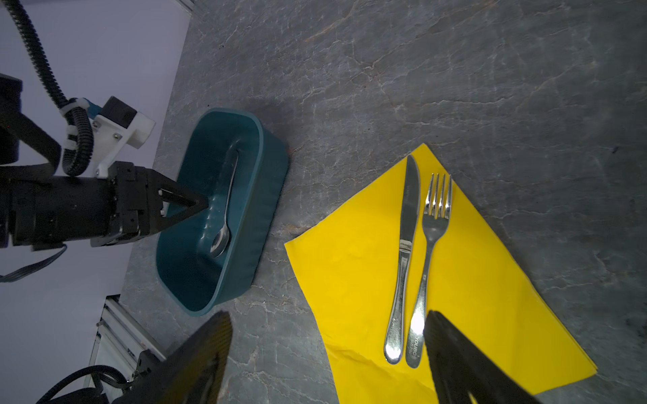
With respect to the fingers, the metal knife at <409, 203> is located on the right.
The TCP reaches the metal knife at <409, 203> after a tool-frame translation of 3.4 inches right, 0.9 inches down and 5.5 inches forward.
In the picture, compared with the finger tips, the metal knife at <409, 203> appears higher.
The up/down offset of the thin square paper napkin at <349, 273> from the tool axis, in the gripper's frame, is 3.8 inches down.
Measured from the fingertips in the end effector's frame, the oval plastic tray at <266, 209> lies 3.0 inches left, 2.6 inches down and 7.8 inches forward.
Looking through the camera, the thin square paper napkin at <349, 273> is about 9.8 inches away.
